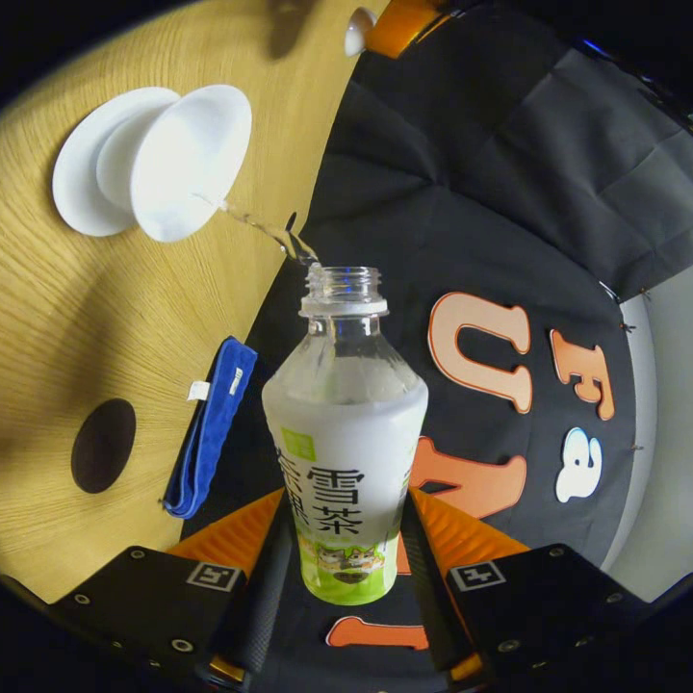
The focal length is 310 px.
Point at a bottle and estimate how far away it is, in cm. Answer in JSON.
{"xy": [344, 397], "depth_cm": 8.0}
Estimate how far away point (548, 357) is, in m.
0.69
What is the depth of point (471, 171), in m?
0.65
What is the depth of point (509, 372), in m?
0.64
